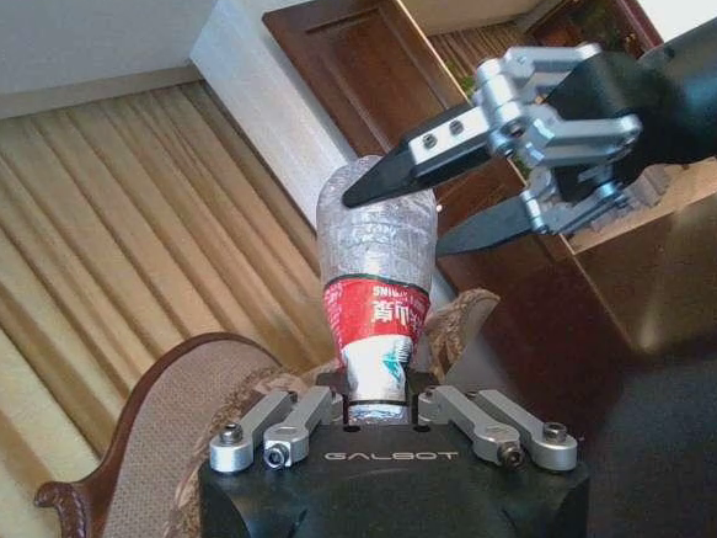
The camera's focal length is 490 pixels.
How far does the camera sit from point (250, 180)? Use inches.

112.6 inches

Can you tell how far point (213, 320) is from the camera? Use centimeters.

237.4 centimeters

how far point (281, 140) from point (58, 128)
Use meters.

1.061 meters

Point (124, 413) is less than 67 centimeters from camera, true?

no

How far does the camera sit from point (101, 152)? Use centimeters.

236.5 centimeters

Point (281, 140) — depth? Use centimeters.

232.7 centimeters

